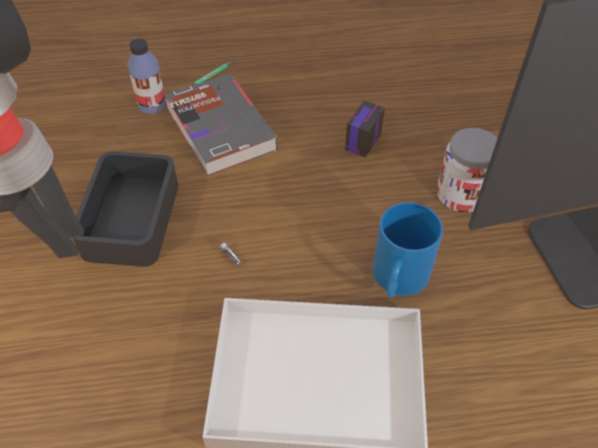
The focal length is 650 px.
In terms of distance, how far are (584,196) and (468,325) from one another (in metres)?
0.238

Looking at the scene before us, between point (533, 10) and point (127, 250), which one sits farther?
point (533, 10)

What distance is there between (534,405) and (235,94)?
72.4 centimetres

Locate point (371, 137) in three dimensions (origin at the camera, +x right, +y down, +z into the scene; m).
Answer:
(0.126, -0.150, 1.126)

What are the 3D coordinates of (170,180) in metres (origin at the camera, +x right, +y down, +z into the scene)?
(-0.206, -0.070, 1.041)

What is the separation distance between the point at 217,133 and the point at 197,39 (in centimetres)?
31.7

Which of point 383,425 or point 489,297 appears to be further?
point 489,297

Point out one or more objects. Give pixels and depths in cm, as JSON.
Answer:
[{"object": "bin", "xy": [127, 209], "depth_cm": 106.5}, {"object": "mug", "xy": [408, 234], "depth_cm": 98.9}, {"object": "pen", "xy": [212, 73], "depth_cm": 127.3}, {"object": "bottle", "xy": [146, 78], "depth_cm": 114.8}]

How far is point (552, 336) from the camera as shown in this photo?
3.044ft

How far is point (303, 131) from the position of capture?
1183 millimetres

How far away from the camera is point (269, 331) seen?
36.53 inches

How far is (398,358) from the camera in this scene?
35.51 inches

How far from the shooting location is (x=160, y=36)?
1.356 metres

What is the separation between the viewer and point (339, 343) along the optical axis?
0.917 m

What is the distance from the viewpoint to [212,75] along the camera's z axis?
127.4 centimetres

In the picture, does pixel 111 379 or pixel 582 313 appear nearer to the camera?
pixel 111 379

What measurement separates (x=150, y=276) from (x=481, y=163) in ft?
1.723

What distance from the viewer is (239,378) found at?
34.75 inches
